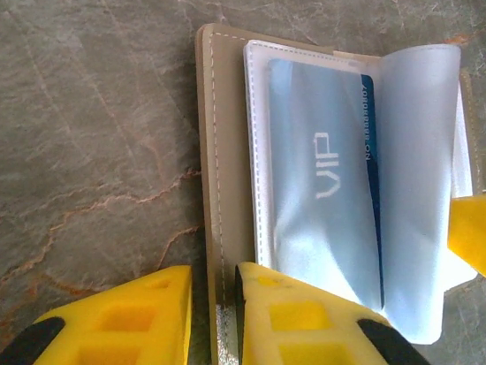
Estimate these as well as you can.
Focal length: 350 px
**Question:** how far to the pale blue VIP card seen at (320, 179) from the fingertips
**Answer:** 1.7 inches in a straight line.

